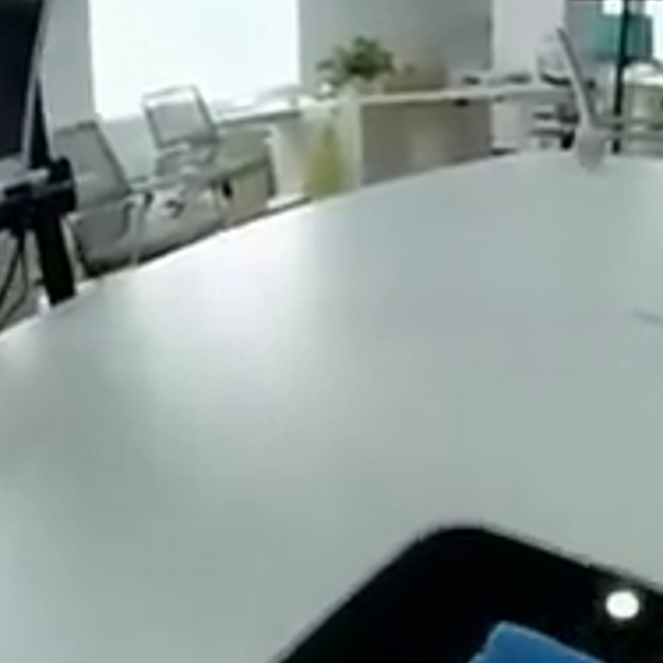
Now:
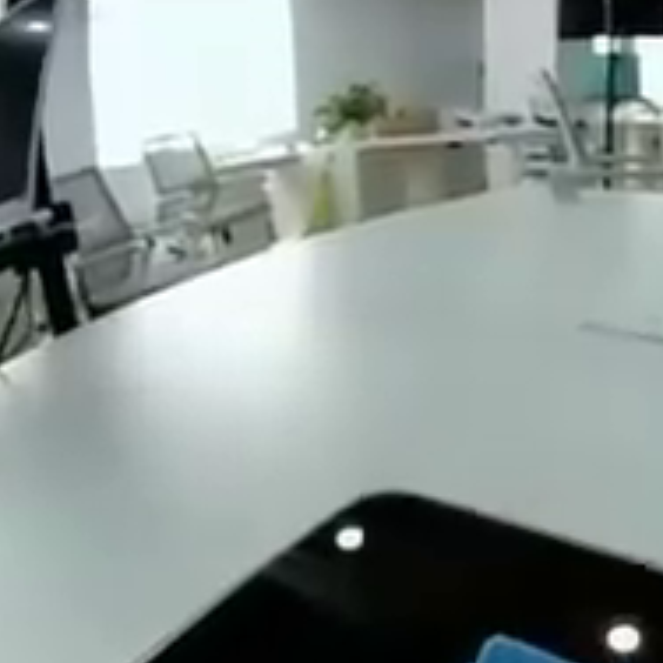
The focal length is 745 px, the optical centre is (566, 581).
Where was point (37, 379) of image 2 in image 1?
[29, 357]
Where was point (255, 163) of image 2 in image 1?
[257, 118]
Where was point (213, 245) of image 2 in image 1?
[213, 199]
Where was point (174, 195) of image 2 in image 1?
[174, 148]
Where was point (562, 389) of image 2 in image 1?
[634, 392]
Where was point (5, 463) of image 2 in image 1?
[0, 459]
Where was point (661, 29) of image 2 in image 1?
out of view
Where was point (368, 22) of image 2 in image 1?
out of view
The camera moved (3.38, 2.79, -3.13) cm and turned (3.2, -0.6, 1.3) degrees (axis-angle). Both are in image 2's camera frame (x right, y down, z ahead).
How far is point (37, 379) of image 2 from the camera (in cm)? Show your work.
In image 1: (29, 357)
Lens distortion: too large to triangulate
Depth by eye ≈ 44.8 cm
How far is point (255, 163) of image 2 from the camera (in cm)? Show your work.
In image 1: (257, 118)
Lens distortion: too large to triangulate
Depth by eye ≈ 382.8 cm
